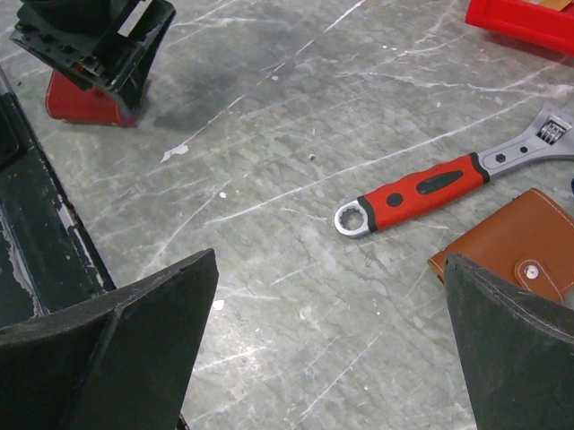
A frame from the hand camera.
For a person standing where the camera is and facing the same way, which hand, left or right, is nearer to the tan-brown leather wallet seen at (x=521, y=243)?
[A] right [B] left
[A] right
If the picture were flipped upside down, would the adjustable metal wrench seen at (x=465, y=178) be above the tan-brown leather wallet seen at (x=521, y=243)?
[A] yes [B] no
[B] no
If this image were split down the middle into two tiles, which tile would hold the tan-brown leather wallet seen at (x=521, y=243), left or right?
[A] right [B] left
[A] right
